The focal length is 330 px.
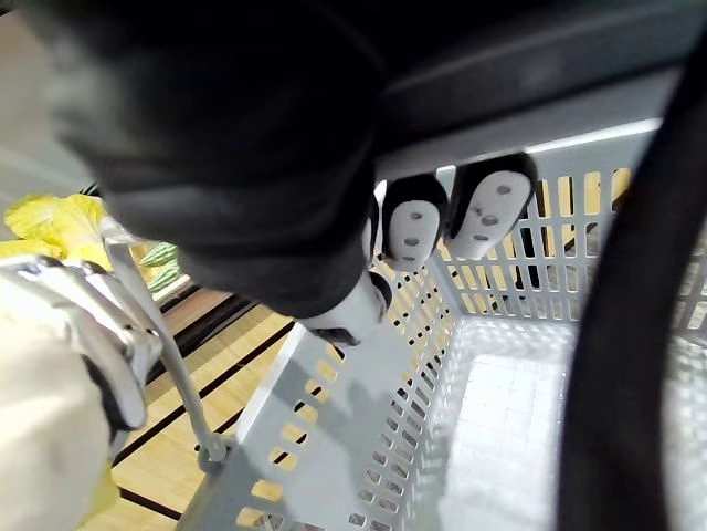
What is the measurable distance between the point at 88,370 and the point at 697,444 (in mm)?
374

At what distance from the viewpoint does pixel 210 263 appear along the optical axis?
0.217ft

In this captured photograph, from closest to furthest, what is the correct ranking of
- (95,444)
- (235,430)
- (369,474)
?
1. (95,444)
2. (235,430)
3. (369,474)

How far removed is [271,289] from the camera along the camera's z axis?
71 millimetres

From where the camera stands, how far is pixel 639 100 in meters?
0.051

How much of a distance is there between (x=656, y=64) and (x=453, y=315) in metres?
0.333

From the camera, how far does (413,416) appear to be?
30.6cm

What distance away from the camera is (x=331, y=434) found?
242 millimetres

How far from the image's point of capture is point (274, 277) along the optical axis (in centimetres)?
6.7

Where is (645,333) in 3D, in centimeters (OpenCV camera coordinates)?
(5.8, 1.0, 6.4)

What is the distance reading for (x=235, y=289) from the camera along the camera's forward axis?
0.071 m

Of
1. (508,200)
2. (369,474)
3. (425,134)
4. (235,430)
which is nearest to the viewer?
(425,134)

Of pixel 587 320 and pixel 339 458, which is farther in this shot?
pixel 339 458

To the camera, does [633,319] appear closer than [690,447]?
Yes

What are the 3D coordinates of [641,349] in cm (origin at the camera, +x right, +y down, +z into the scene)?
(5.7, 1.4, 6.4)

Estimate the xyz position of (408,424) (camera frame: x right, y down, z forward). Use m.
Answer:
(0.057, 0.131, 0.302)

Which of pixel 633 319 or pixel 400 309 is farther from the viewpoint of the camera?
pixel 400 309

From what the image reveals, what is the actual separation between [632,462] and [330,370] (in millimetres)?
199

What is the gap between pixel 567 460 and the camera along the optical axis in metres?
0.072

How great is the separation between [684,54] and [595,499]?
79 mm

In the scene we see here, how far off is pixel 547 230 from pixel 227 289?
257 mm

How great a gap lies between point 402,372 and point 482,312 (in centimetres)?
11.7

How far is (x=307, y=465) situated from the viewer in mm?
218
